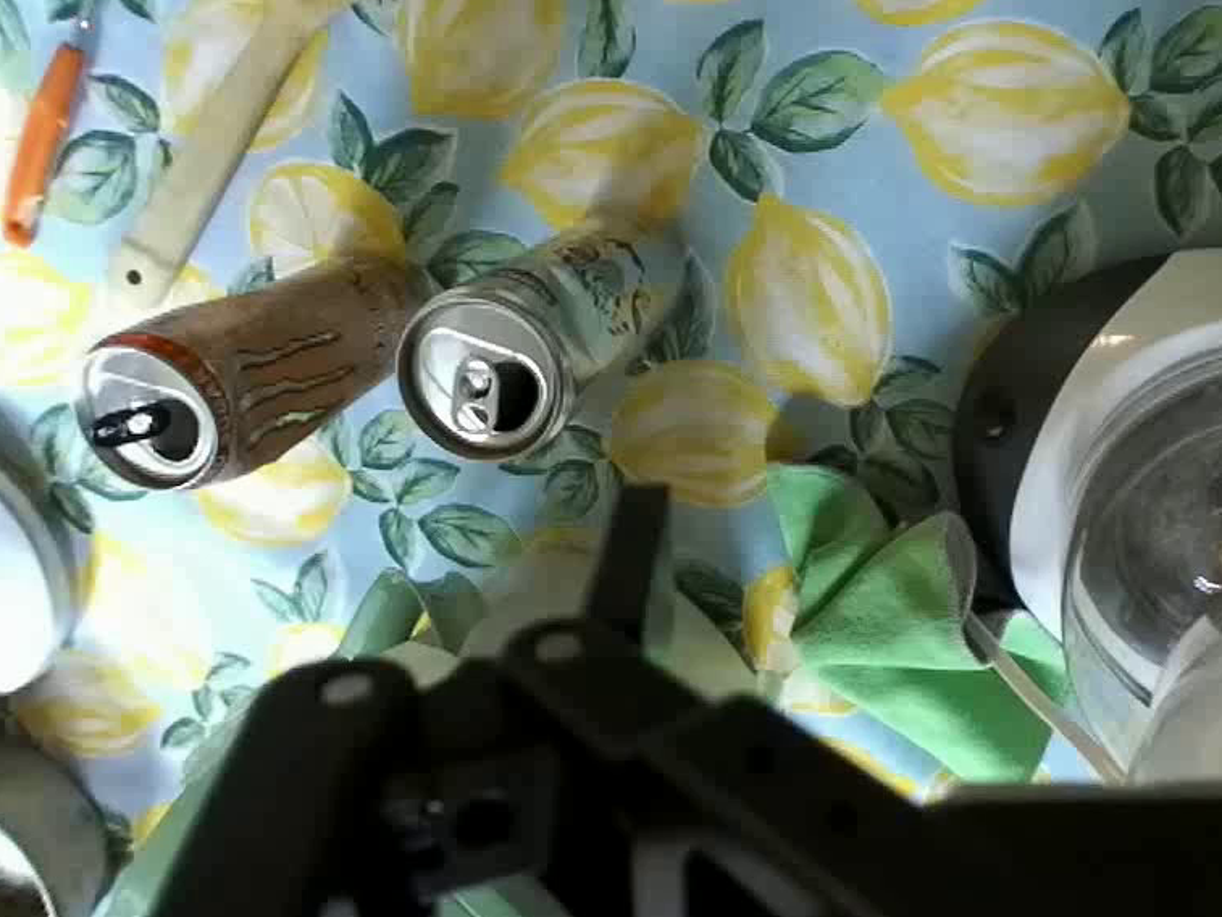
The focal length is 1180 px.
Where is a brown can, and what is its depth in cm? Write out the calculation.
Pixel: (292, 359)
Endpoints: (230, 294), (284, 453)
Apparent size = sqrt((284 - 230)^2 + (453 - 294)^2) = 168 px
Actual size ≈ 6.0 cm
Distance = focal length * actual size / apparent size = 1180 * 6.0 / 168 = 42.1 cm
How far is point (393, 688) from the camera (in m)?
0.11
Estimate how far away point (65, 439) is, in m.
0.59
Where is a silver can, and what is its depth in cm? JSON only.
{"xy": [548, 333], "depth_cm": 36.1}
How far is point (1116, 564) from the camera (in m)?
0.44
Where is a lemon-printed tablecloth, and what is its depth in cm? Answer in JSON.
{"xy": [816, 4], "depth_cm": 46.1}
